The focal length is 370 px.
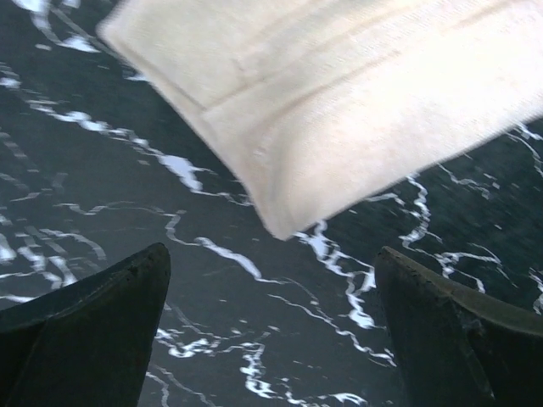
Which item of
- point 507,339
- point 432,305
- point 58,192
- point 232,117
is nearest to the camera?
point 507,339

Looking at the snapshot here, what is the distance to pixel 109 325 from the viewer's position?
95 mm

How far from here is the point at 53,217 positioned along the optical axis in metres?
0.23

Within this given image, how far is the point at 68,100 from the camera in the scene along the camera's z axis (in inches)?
7.71

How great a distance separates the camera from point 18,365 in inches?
2.42

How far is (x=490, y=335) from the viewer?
0.07 m

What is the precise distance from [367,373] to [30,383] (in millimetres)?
274

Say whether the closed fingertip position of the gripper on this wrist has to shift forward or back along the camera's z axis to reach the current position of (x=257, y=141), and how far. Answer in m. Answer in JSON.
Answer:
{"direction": "forward", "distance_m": 0.053}

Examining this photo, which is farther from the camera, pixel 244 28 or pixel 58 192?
pixel 58 192

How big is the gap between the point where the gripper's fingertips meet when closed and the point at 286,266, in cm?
9.6

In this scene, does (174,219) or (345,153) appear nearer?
(345,153)

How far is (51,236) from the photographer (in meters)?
0.23

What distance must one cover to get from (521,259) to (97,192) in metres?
0.27

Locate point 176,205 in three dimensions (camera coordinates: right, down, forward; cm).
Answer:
(-5.7, 0.1, 22.3)

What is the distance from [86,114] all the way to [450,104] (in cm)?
19.4

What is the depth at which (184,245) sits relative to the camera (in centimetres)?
23.6

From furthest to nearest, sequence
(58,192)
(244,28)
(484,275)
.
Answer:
(484,275) > (58,192) > (244,28)

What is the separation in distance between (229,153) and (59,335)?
0.472 feet

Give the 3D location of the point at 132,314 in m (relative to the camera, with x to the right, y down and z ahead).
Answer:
(-0.041, 0.033, 0.109)

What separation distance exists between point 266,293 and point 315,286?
1.33 inches

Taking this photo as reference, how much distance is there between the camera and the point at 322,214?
0.714ft

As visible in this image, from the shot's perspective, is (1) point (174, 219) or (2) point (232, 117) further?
(1) point (174, 219)

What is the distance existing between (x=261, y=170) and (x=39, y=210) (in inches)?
5.52

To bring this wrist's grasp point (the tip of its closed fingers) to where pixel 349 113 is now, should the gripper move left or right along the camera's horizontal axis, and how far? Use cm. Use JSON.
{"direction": "right", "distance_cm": 4.1}

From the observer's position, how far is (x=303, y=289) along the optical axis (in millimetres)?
251

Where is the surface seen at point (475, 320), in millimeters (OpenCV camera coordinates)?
(42, 24, 73)

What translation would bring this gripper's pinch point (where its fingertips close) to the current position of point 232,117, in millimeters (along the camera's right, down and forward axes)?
(-20, -65, 48)
